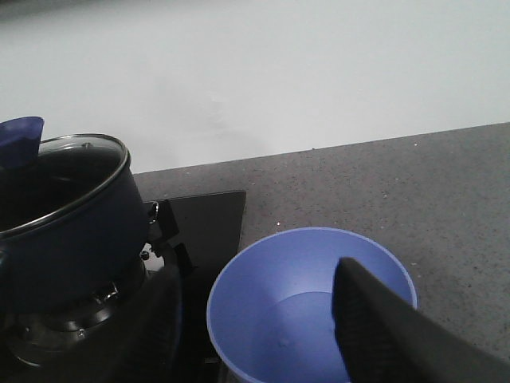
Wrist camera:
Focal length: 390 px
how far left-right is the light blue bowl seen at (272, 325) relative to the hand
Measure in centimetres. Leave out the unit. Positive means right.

1.4

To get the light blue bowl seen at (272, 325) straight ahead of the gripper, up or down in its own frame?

down

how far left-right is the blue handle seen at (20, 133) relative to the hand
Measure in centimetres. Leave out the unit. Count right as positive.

-20.1

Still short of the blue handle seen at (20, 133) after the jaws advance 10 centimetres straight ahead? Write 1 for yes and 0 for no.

1

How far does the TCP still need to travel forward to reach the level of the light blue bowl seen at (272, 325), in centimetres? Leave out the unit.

18.0

